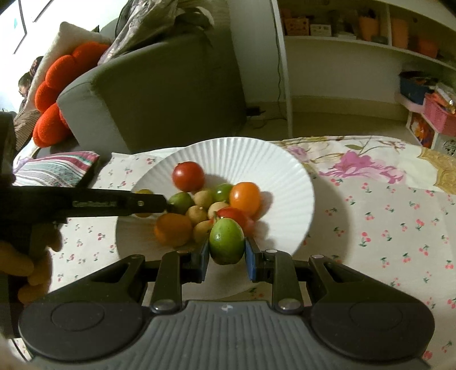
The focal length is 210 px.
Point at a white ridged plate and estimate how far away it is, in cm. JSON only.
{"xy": [227, 159], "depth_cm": 27.2}
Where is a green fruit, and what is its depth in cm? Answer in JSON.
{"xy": [227, 246], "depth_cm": 12.9}
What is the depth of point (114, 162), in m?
0.381
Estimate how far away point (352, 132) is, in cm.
86.6
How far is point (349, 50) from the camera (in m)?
0.731
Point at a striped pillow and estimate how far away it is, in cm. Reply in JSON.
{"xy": [64, 170], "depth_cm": 34.1}
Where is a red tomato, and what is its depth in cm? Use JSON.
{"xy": [187, 174], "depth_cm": 23.7}
